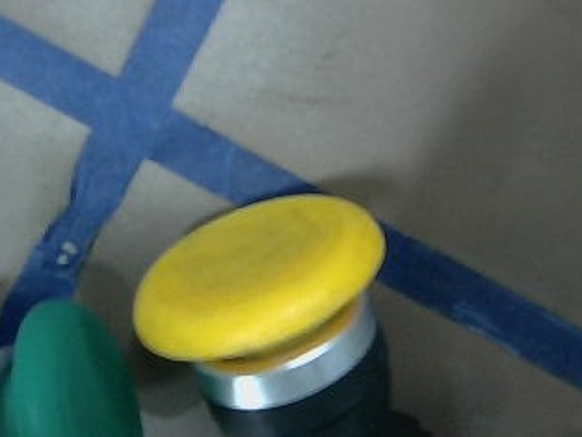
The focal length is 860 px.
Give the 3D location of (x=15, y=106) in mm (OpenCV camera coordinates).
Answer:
(-47, -19, 145)

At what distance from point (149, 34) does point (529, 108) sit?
0.209 ft

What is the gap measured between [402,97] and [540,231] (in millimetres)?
33

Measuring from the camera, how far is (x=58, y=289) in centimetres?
15.6

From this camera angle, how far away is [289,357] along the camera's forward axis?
125 mm

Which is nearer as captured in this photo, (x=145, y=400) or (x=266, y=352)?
(x=266, y=352)

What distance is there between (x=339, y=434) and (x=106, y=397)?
3.6 cm

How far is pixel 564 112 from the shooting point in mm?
142

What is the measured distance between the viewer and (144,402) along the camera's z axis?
0.16 meters

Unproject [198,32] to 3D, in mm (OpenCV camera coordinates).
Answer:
(-15, -31, 139)

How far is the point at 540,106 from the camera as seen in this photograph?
0.14 m

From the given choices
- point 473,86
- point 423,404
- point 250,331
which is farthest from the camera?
point 423,404

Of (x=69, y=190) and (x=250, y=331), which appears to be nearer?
(x=250, y=331)

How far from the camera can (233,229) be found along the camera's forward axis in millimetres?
138

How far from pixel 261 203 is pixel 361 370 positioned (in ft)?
0.11

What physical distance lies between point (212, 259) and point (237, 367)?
0.66 inches

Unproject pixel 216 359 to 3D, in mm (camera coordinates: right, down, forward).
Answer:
(-11, 20, 126)

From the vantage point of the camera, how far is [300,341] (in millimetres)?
126

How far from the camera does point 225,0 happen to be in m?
0.14

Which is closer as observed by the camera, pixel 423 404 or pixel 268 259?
pixel 268 259

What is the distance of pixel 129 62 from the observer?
14.1 cm

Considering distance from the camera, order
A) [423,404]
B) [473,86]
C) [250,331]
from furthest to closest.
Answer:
1. [423,404]
2. [473,86]
3. [250,331]

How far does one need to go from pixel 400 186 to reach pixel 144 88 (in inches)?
1.83
